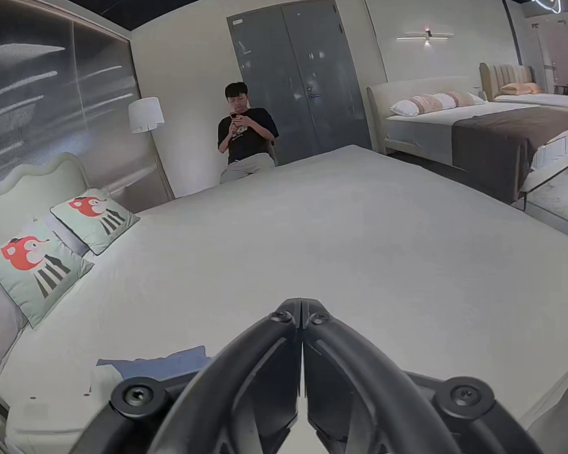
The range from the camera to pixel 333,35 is 2.31 m.
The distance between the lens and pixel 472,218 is 0.41 m.
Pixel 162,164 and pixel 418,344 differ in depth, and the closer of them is pixel 418,344.
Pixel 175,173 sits 2.93 m from the camera.
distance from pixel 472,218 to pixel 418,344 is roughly 0.34 m
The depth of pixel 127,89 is 2.18 m.
